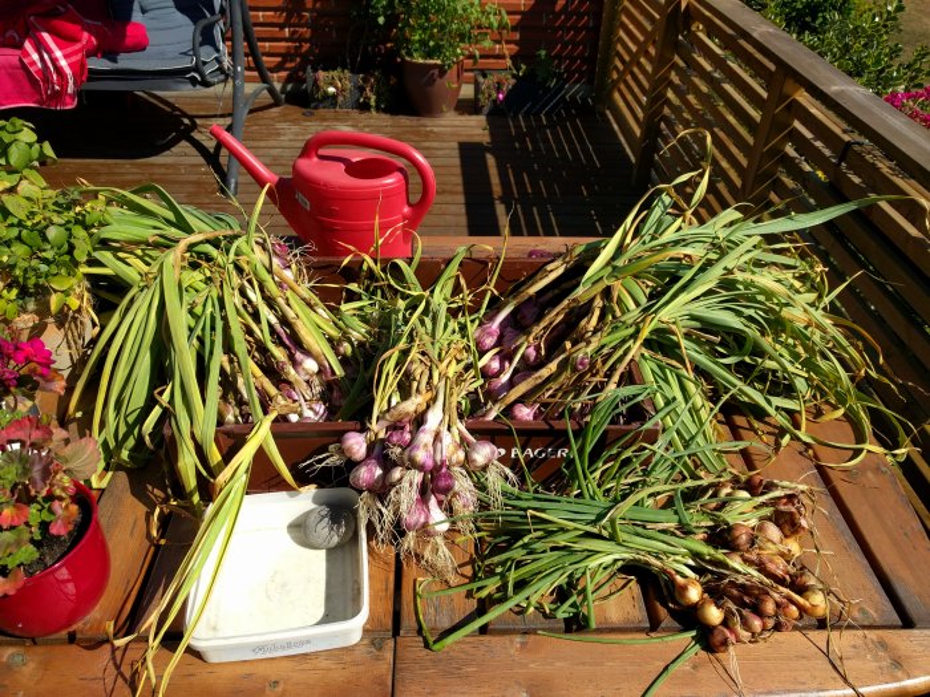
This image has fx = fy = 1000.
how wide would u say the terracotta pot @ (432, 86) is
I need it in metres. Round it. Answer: 0.3
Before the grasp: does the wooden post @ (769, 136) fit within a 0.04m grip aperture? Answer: no
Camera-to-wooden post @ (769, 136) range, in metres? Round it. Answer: 2.6
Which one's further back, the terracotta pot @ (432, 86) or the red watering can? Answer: terracotta pot
